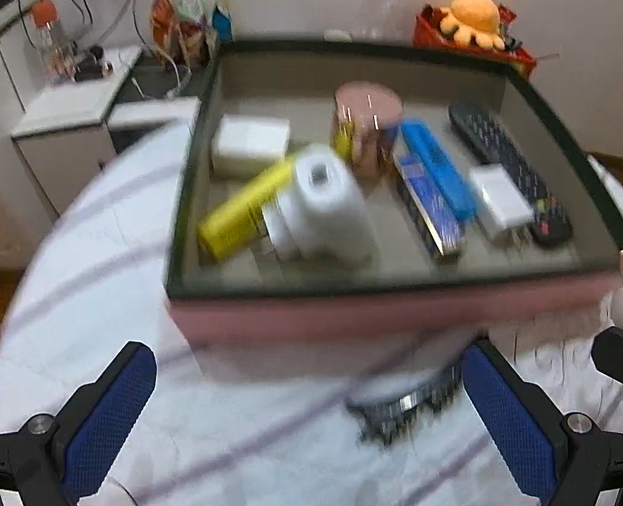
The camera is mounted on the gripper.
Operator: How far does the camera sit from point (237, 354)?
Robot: 0.186 m
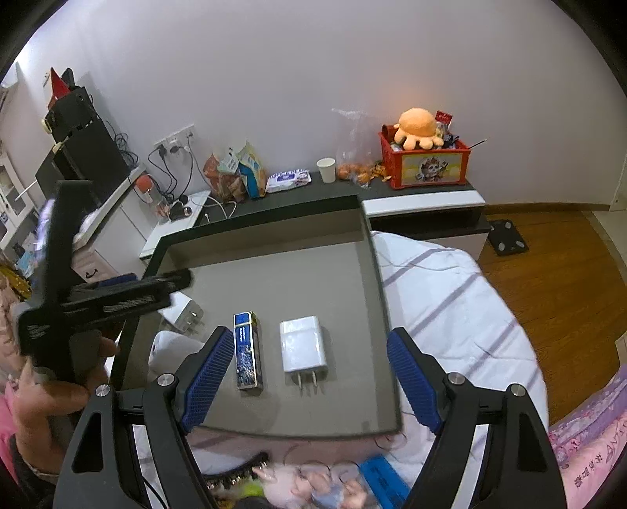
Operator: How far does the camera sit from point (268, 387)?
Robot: 0.202 m
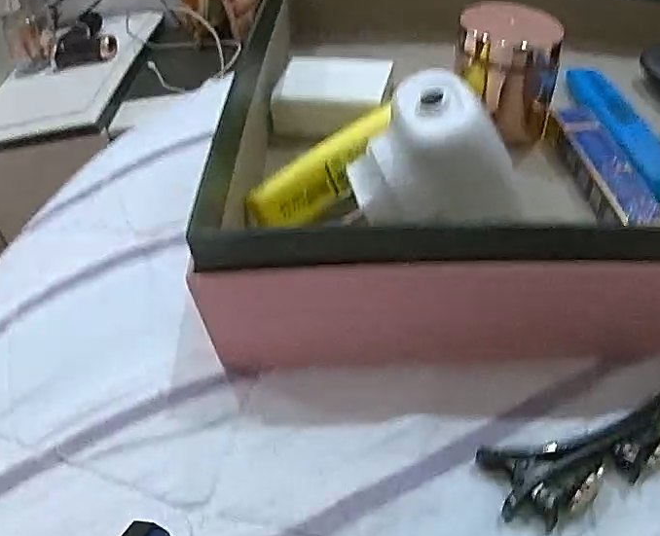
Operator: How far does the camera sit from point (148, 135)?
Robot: 0.294 m
